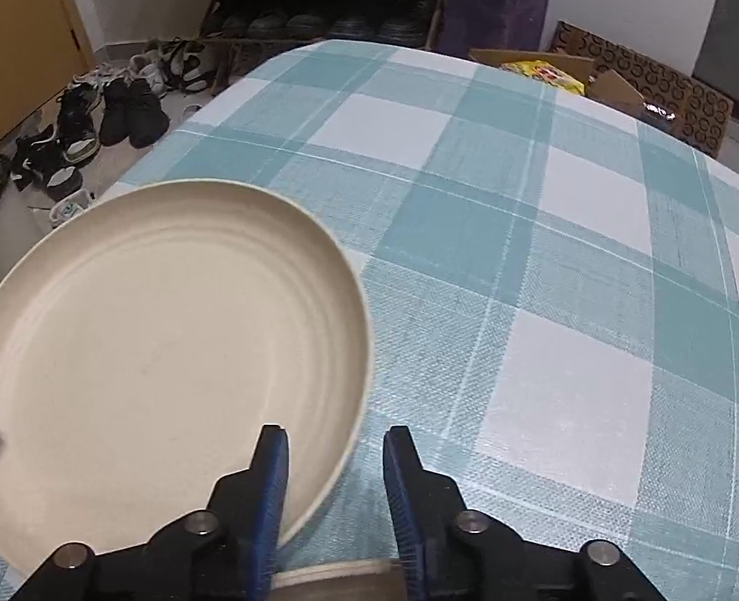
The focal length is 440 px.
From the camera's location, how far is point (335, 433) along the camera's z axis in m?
0.14

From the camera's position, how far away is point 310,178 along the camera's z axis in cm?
25.0

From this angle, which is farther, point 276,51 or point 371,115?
point 276,51

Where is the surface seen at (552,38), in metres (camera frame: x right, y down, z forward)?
(0.457, -0.645, 0.871)

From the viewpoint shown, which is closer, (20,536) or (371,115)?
(20,536)

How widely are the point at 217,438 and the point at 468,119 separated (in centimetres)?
26.5

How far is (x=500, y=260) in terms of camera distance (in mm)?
215

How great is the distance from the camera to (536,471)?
6.02 inches

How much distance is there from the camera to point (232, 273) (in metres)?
0.20

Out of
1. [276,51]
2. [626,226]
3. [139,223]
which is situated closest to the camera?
[139,223]

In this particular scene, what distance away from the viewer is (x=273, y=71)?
34.2 cm

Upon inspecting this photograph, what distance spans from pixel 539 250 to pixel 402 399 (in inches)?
4.44

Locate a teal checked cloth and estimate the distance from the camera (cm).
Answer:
[565, 266], 21.4 cm

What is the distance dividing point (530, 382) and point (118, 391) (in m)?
0.18

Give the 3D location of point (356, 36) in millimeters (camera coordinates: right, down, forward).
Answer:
(-17, -591, 857)

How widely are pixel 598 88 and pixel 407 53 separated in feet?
2.15

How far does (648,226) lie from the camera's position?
238mm

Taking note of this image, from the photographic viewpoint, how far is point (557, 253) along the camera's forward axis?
0.22 meters
